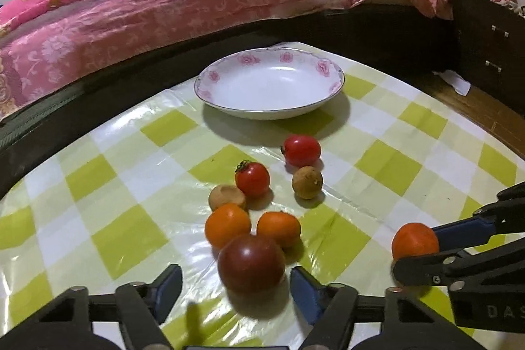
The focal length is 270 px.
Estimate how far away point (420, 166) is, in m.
0.220
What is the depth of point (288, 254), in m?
0.189
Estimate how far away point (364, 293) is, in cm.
16.1
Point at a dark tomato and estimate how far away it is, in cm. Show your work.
Position in the image: (251, 262)
Edge pixels: (218, 272), (283, 254)
Span in the image = √((283 − 218)² + (272 − 254)²) = 67 px
True span ≈ 4.1 cm
Distance = focal length × true span ÷ span in the image = 270 × 4.1 ÷ 67 = 16.5 cm
